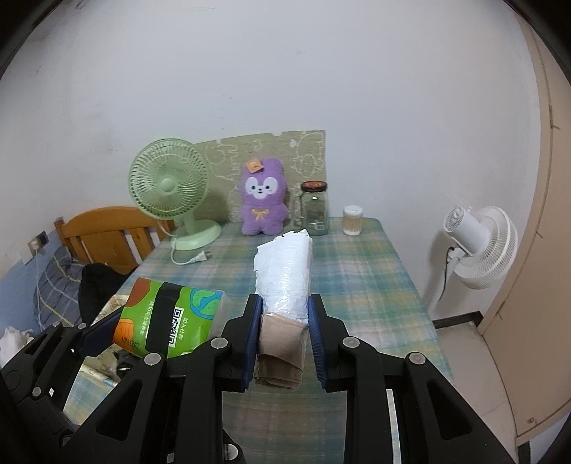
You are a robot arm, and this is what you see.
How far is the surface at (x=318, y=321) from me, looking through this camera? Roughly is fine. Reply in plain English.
9 cm.

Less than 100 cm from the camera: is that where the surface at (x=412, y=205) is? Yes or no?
Yes.

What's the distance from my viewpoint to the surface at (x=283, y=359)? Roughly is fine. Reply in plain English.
9 cm, roughly.

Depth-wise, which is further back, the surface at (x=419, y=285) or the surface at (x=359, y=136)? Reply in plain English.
The more distant is the surface at (x=419, y=285).

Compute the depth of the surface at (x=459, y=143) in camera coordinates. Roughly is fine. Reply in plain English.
51 cm from the camera.

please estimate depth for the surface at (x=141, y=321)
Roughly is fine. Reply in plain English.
Looks like 11 cm.

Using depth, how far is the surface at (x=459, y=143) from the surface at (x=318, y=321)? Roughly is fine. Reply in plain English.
About 82 cm apart.

